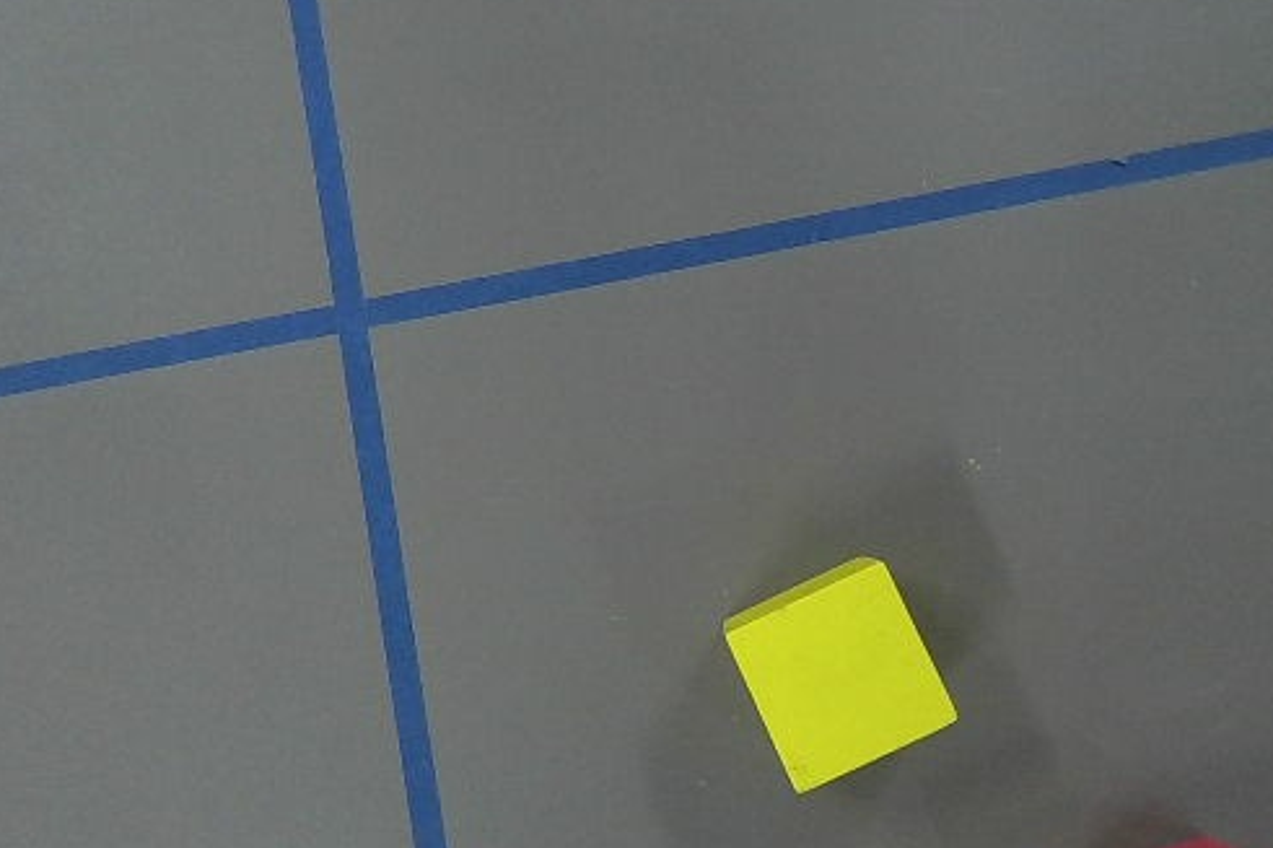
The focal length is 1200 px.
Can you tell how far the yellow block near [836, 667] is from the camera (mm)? 342 mm.
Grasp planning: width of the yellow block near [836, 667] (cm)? 5.0 cm.
